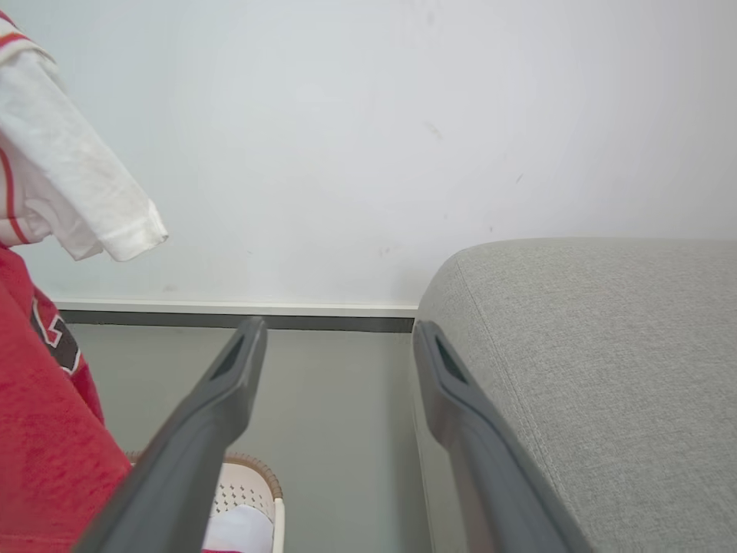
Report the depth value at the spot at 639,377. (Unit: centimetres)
26.4 centimetres
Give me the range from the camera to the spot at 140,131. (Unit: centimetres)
66.0 centimetres
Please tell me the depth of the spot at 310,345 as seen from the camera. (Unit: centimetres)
82.7 centimetres
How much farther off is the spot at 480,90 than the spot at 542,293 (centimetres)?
26.4 centimetres
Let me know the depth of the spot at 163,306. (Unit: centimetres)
82.9 centimetres
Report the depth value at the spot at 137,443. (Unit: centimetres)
58.5 centimetres
